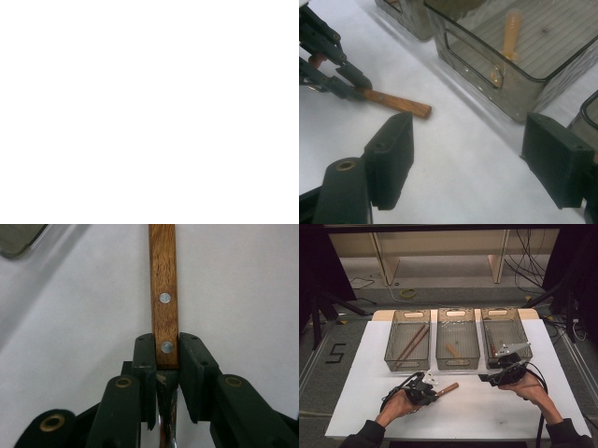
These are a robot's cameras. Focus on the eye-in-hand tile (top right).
- distance the spot at pixel x=516, y=162 and the handle seen at x=397, y=103
- 142 mm
- how far away is the spot at pixel x=321, y=57 from the spot at pixel x=534, y=26
- 273 mm
- Taking 160 mm as the threshold, is the spot at pixel x=421, y=146 beyond it from the camera?
- yep
- Is the spot at pixel x=526, y=109 further back in the scene than the handle seen at x=397, y=103?
- nope
- How much larger is the depth of the spot at pixel x=534, y=26 than that of the spot at pixel x=516, y=162?
- 83 mm
- From the spot at pixel x=421, y=146, how far is the spot at pixel x=315, y=159?
- 120 mm
- quick q: the spot at pixel x=321, y=57 under 100 mm from the cam?
- nope
- Camera-to-spot at pixel x=430, y=151 range?
- 211 mm
